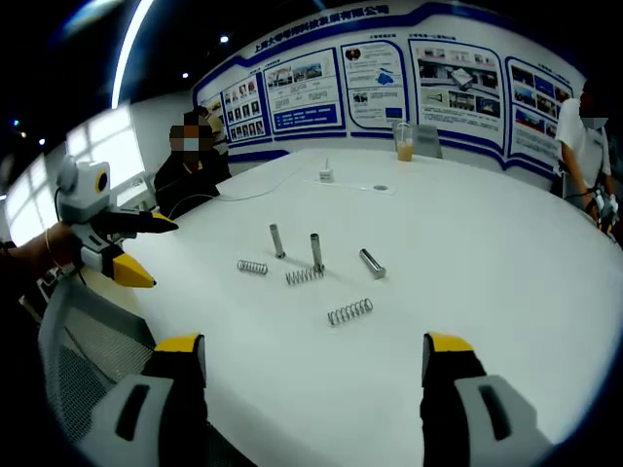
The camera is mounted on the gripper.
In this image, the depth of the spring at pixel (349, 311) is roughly 23 cm.
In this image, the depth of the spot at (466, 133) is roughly 140 cm.
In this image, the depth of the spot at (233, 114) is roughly 294 cm.
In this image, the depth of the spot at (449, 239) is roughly 31 cm.
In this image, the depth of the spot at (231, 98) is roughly 276 cm.
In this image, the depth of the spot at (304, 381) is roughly 16 cm.
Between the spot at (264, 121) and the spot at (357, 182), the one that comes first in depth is the spot at (357, 182).
